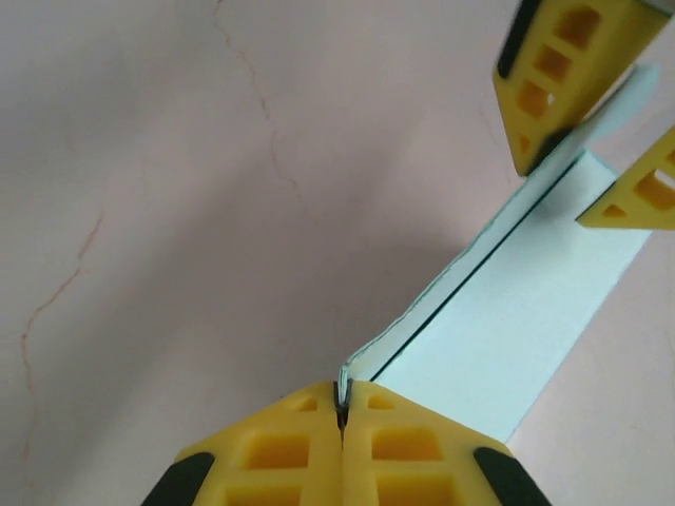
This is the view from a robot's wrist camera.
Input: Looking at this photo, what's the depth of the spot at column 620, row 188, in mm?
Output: Maybe 117 millimetres.
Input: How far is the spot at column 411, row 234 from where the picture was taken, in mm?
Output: 260 millimetres.
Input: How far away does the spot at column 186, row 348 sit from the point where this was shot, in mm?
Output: The spot at column 186, row 348 sits about 204 millimetres away.
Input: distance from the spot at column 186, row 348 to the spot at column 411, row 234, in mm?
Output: The distance is about 146 millimetres.
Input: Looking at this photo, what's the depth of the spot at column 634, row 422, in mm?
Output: Close to 244 millimetres.
